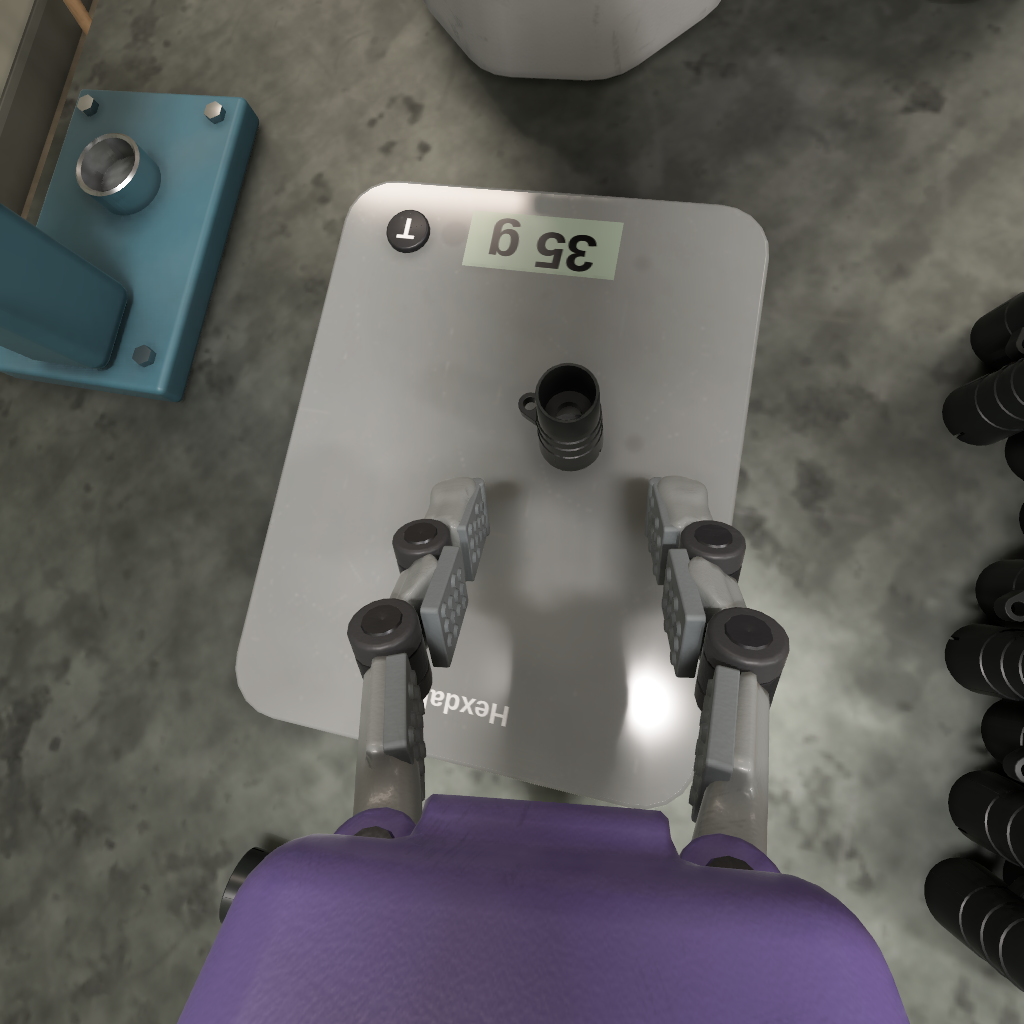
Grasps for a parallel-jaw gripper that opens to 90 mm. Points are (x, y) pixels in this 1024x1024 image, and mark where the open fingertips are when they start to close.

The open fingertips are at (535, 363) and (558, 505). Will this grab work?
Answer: Yes

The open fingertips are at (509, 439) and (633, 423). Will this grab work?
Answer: Yes

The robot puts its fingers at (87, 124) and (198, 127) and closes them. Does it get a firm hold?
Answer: No

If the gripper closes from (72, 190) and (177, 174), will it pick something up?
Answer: Yes

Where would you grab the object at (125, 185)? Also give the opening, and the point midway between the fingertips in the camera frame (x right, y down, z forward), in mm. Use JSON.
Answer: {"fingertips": [[84, 223], [164, 137]], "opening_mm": 53, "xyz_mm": [-175, -150, 240]}

